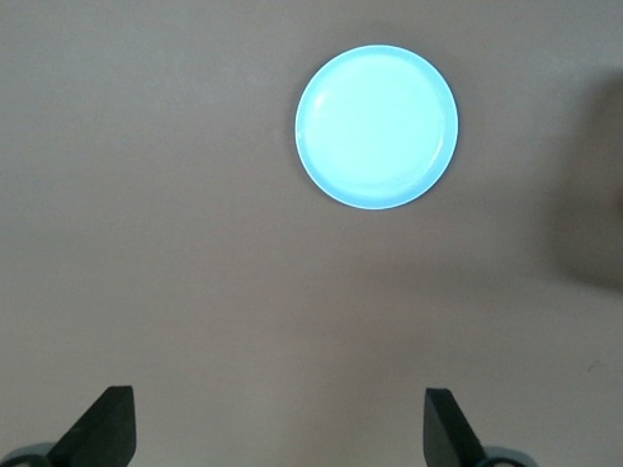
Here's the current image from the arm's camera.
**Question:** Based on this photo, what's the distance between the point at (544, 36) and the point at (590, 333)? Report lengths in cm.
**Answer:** That's roughly 36.6 cm.

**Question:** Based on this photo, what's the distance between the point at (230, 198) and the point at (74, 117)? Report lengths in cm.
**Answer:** That's roughly 21.8 cm.

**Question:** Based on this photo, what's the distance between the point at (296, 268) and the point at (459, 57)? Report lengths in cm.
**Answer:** That's roughly 31.7 cm.

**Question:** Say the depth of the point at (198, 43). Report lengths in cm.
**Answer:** Looks like 57.6 cm.

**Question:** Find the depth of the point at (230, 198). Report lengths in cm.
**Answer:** Maybe 61.4 cm.

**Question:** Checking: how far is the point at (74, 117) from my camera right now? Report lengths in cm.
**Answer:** 60.5 cm, roughly.

